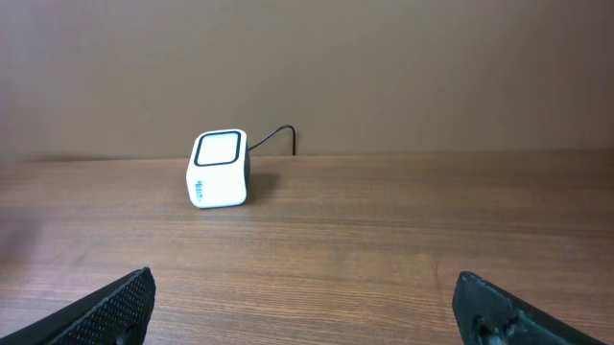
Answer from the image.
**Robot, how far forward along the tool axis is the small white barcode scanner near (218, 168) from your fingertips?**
35.9 cm from the fingertips.

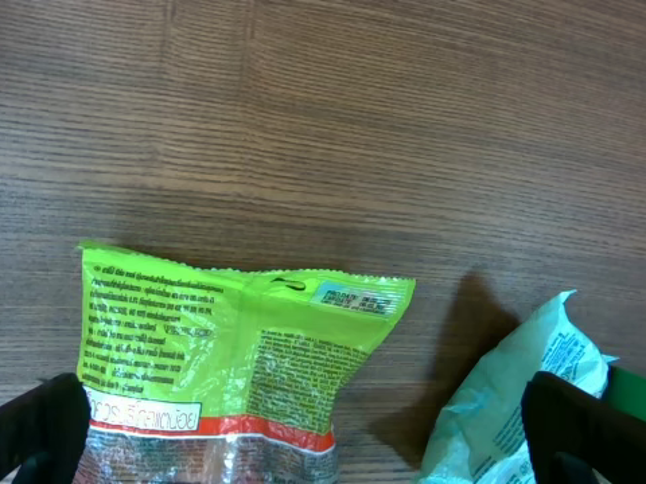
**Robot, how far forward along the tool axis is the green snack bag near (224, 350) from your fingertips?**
7.1 cm from the fingertips.

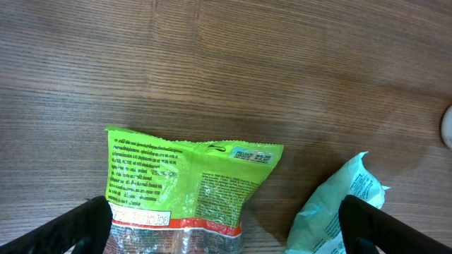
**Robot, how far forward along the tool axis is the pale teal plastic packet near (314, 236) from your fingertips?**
7.6 cm from the fingertips.

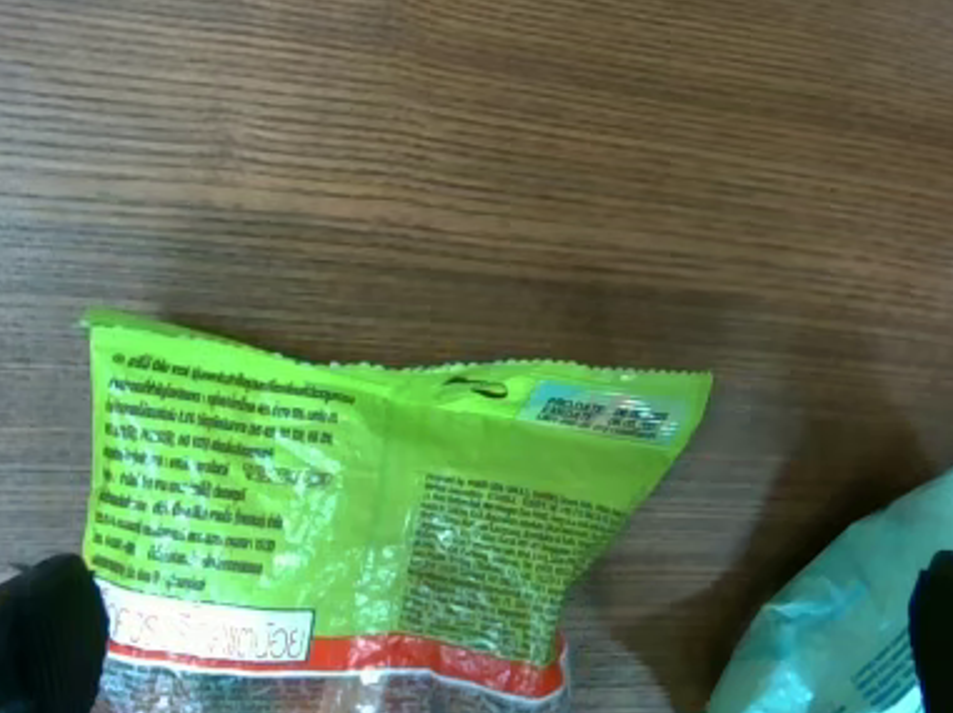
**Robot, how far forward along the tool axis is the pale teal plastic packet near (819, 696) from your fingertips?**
7.6 cm from the fingertips.

